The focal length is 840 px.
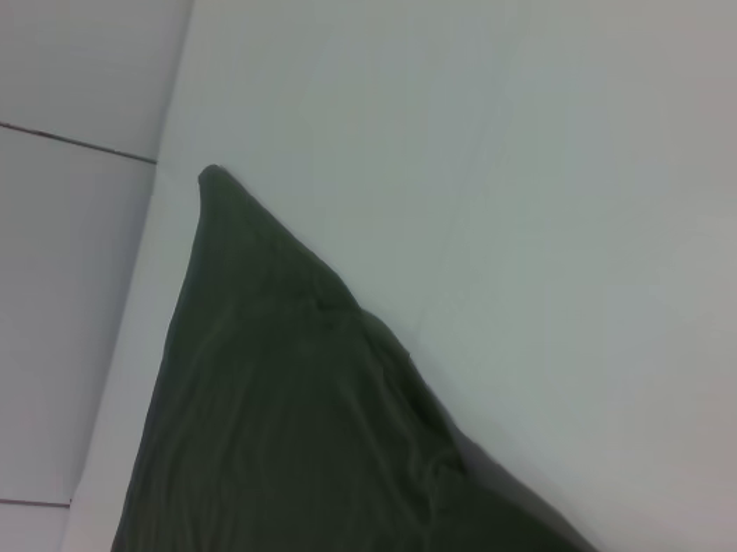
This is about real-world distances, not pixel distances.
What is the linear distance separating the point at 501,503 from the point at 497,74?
0.156 meters

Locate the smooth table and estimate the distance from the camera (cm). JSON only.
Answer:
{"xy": [520, 207], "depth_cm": 28.9}

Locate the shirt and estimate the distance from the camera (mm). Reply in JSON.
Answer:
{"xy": [283, 460], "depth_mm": 424}

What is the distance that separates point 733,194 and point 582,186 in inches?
2.22

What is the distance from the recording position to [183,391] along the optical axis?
0.605 m

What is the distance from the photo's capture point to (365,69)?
42.9 cm

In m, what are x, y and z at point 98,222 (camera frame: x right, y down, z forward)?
(-0.275, -0.054, 0.858)

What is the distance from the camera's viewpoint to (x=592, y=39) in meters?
0.272

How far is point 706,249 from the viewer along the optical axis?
0.714 ft

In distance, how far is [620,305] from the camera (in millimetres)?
241

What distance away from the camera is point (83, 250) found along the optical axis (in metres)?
0.861

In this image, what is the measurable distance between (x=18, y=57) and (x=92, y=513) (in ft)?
1.451

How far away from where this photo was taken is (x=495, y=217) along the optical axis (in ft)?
0.990

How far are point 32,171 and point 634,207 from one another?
708 mm

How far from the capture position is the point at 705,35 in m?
0.230

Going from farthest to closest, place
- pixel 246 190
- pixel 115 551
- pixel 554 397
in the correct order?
pixel 115 551
pixel 246 190
pixel 554 397

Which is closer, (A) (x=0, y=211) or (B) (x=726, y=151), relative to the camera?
(B) (x=726, y=151)

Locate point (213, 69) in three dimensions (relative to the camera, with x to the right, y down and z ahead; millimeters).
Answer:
(-132, -176, 717)

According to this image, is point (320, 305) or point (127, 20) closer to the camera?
point (320, 305)
